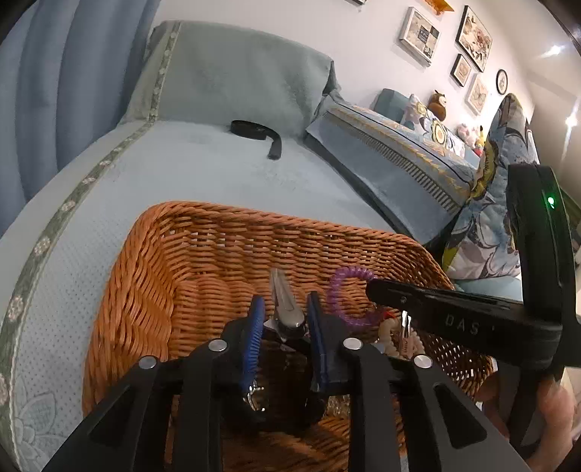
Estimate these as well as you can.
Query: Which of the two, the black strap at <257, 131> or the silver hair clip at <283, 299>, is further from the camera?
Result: the black strap
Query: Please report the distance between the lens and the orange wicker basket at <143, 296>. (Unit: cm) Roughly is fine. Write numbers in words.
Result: twelve centimetres
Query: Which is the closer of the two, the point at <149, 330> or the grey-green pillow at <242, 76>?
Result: the point at <149, 330>
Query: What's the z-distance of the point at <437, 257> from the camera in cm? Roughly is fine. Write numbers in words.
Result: forty-one centimetres
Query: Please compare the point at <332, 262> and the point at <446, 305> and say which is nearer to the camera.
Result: the point at <446, 305>
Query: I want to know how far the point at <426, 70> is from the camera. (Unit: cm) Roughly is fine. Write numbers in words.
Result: one hundred four centimetres
